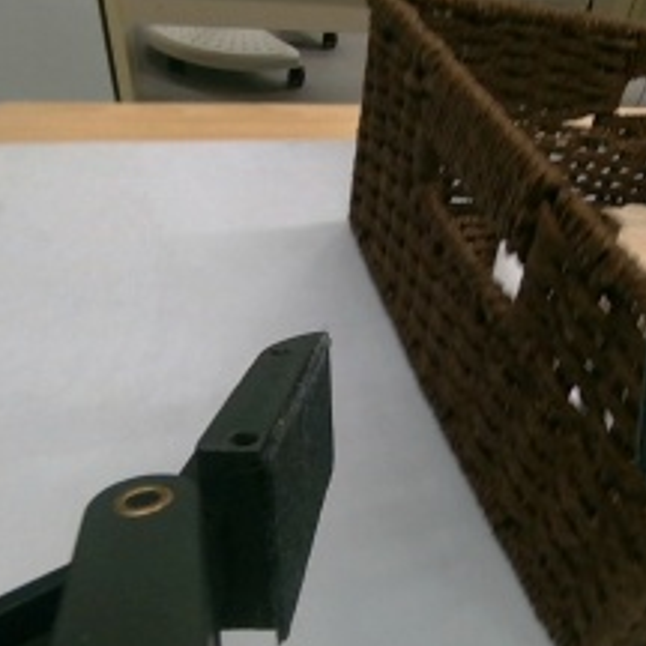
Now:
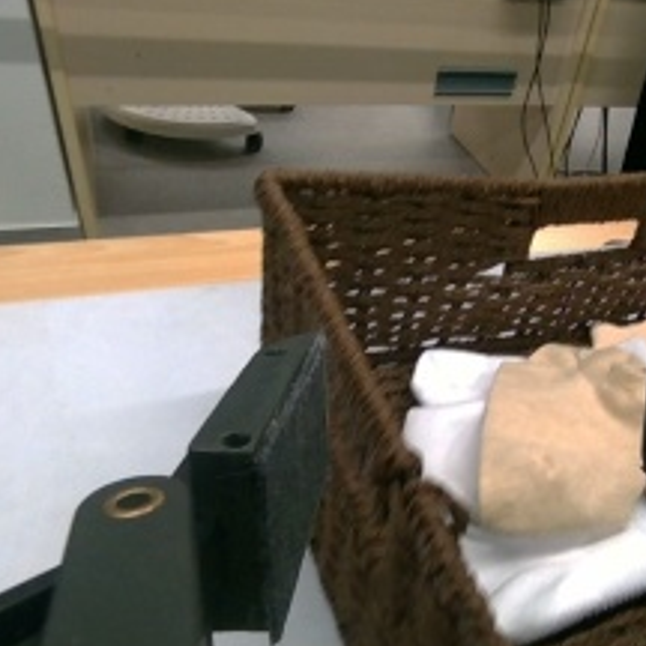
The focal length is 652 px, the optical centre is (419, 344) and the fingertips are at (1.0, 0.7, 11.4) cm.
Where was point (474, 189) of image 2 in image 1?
[574, 25]
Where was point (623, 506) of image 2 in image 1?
out of view
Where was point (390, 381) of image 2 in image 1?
[473, 227]
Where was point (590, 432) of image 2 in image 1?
out of view
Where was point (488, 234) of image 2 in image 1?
[582, 80]
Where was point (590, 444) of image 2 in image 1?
out of view
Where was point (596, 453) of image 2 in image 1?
out of view
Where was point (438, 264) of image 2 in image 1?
[530, 107]
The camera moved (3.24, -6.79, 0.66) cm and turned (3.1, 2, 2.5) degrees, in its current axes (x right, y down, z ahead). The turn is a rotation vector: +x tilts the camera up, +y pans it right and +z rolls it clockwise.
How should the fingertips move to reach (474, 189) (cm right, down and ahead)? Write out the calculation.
Same point in image 1: (574, 25)
Lens distortion: small
Without the rotation = (574, 25) rotated by (-3.1, -2, -2.5) degrees = (534, 64)
Parallax in y = 64 - 189 = -125 px
Pixels from centre = 64 - 344 = -280 px
Depth = (focal length * move down - pixels from centre * move ahead) / parallax = (652 * (-6.79) - (-280) * 0.66) / (-125) = (-4427.08 - (-184.8)) / (-125) = -4242.28 / (-125) = 33.9 cm
Right of the camera = (x - centre x) * depth / focal length = (474 - 419) * 33.9 / 652 = 2.9 cm
Down from the camera = (y - centre y) * depth / focal length = (189 - 344) * 33.9 / 652 = -8.1 cm
Offset = (right, down, depth) - fingertips = (2.9, -8.1, 33.9) - (1.0, 0.7, 11.4) = (1.9, -8.8, 22.5) cm
Between the fingers? no
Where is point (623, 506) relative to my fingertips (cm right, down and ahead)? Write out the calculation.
Same point in image 1: out of view, so can't triangulate
Depth by eye ≈ 28.6 cm
Right of the camera = (x - centre x) * depth / focal length = (623 - 419) * 28.6 / 652 = 8.9 cm
Down from the camera = (y - centre y) * depth / focal length = (506 - 344) * 28.6 / 652 = 7.1 cm
Offset = (right, down, depth) - fingertips = (8.9, 7.1, 28.6) - (1.0, 0.7, 11.4) = (7.9, 6.4, 17.2) cm
Between the fingers? no
